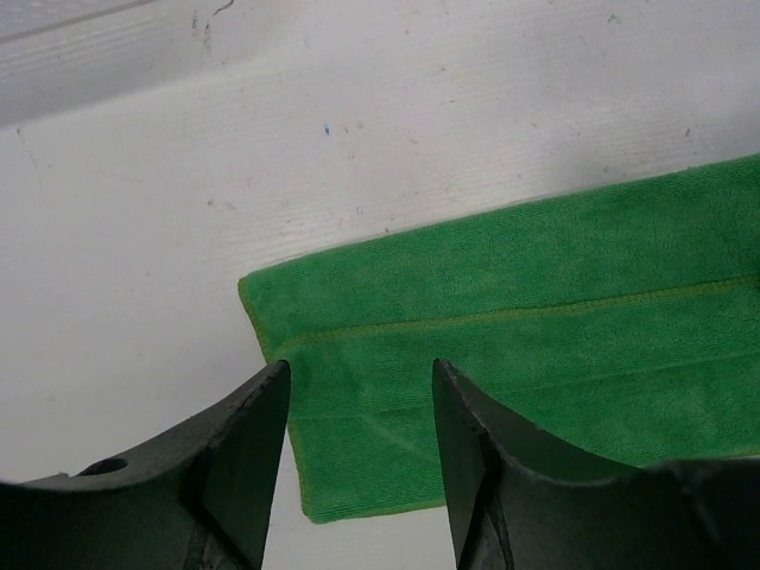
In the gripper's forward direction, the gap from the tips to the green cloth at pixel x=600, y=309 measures 3 in.
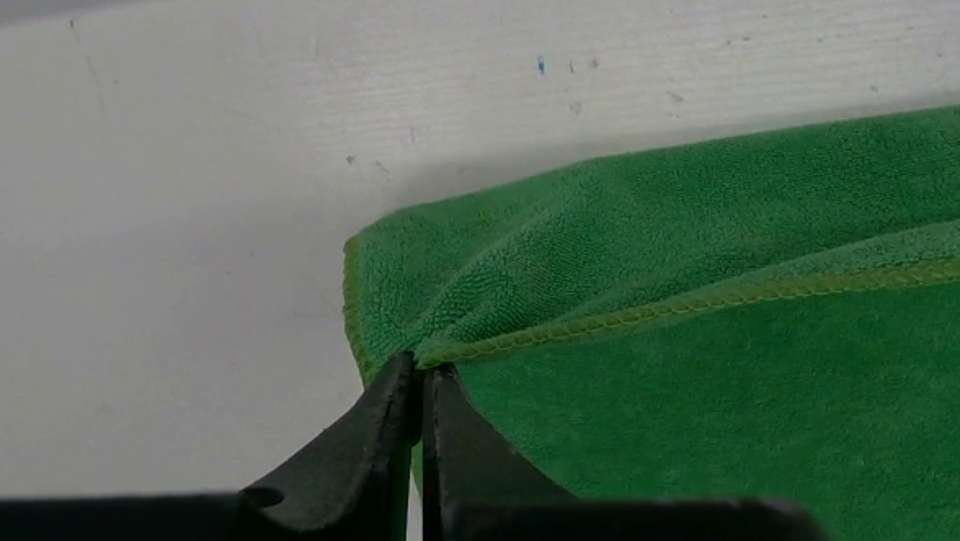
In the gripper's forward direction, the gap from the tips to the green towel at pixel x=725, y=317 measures 2 in.
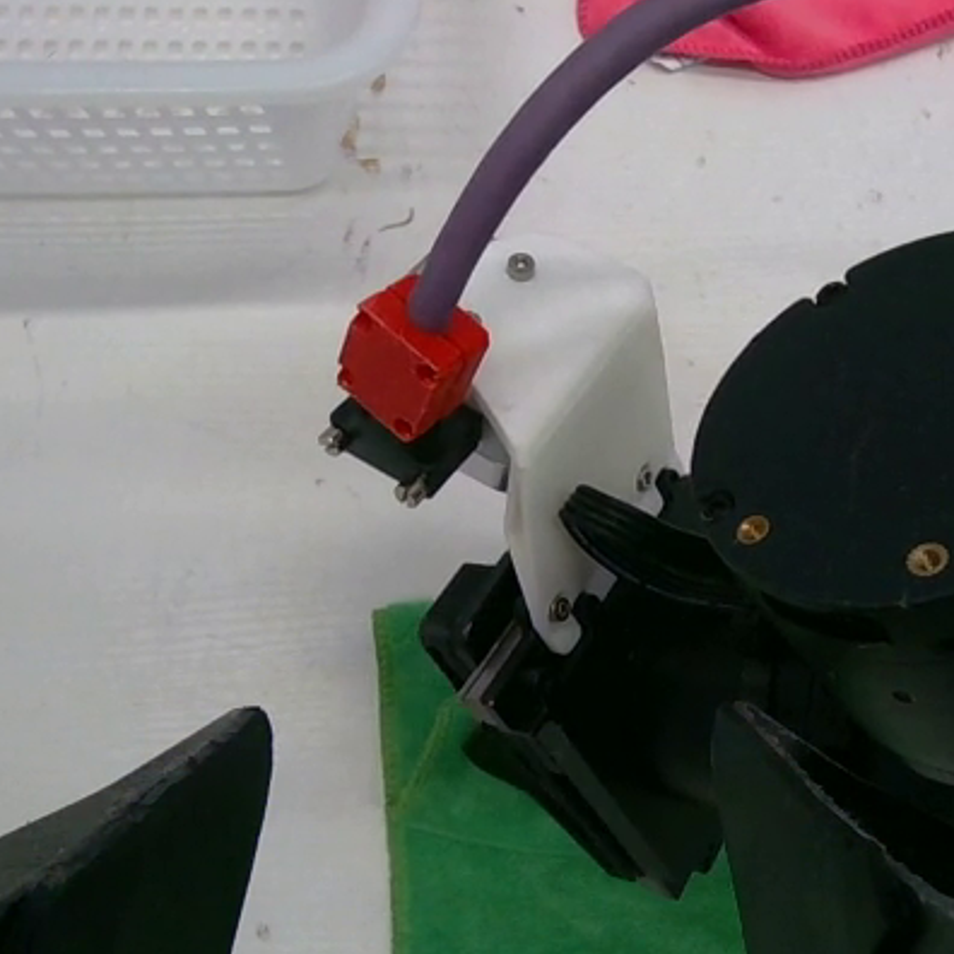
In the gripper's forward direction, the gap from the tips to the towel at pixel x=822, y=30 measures 14 in.
